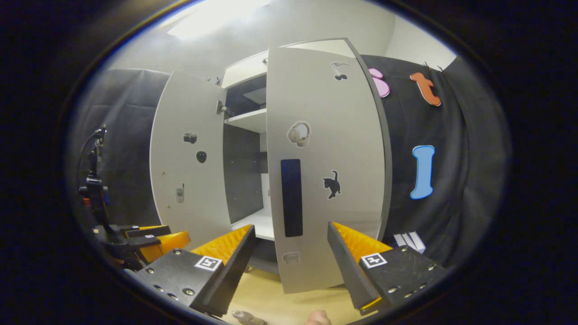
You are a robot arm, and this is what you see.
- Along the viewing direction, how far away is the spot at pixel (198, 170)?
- 38.0 cm
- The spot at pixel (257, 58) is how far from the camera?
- 41.4 cm
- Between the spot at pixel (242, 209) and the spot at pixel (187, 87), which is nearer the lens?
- the spot at pixel (187, 87)
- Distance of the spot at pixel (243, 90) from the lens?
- 51.0 cm
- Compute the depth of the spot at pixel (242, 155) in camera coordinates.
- 60.1 cm
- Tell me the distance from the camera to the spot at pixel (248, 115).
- 46.5 cm
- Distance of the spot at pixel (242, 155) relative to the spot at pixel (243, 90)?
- 32.6 cm
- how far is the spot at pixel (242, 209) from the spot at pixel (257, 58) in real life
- 72.1 cm
